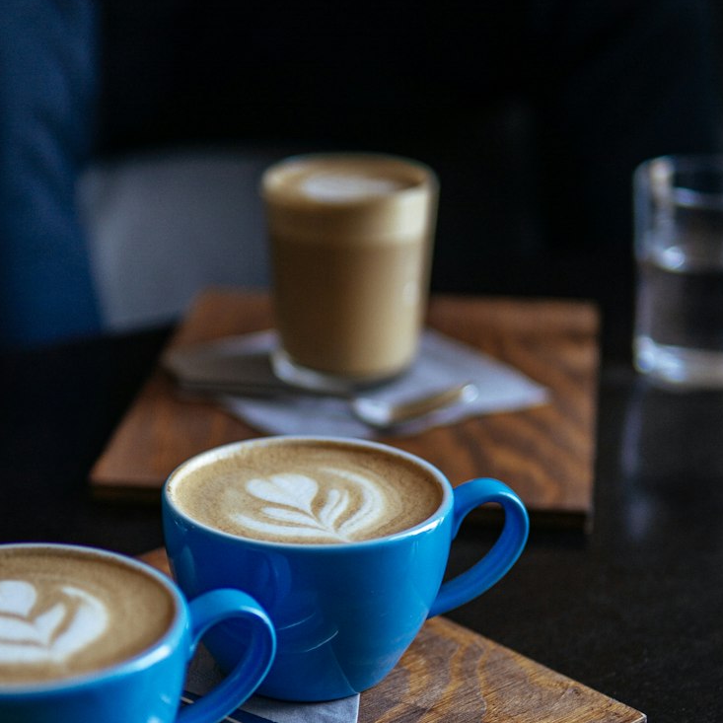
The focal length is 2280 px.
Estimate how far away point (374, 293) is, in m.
1.191
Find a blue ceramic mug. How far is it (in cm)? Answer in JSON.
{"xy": [39, 686], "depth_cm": 67.7}
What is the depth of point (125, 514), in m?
1.039
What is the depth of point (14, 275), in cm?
159.1
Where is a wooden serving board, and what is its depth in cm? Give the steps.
Position in the image: (454, 449)
Endpoints: (121, 422), (596, 399)
Span in pixels = sqrt((596 - 121)**2 + (422 - 399)**2) = 476 px
True span ~ 24.1 cm
Distance from the camera = focal length * true span / span in pixels = 2280 * 24.1 / 476 = 115.4 cm
